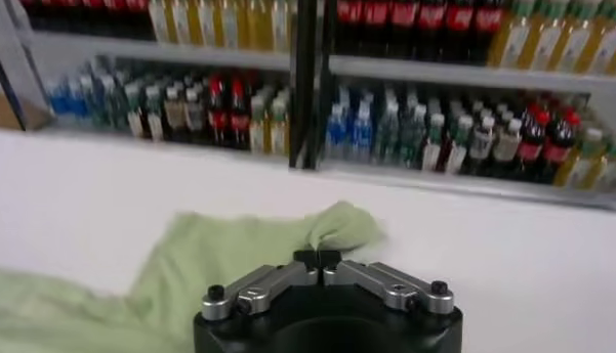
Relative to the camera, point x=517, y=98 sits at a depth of 1.088 m.
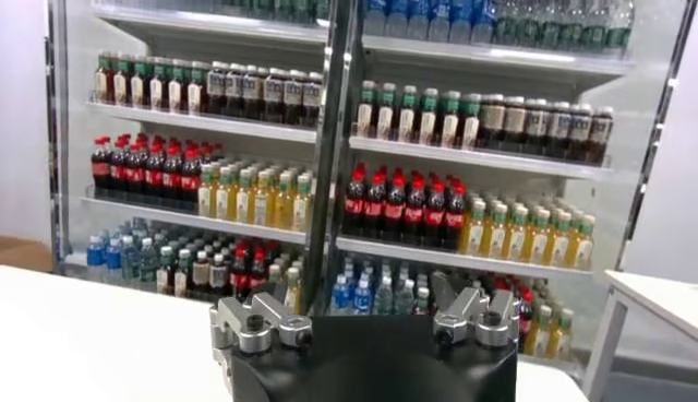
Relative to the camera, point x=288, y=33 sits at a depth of 1.238 m.
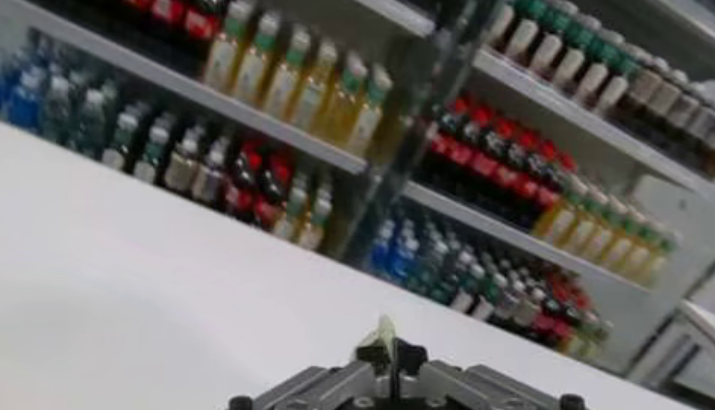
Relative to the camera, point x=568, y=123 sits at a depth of 1.578 m.
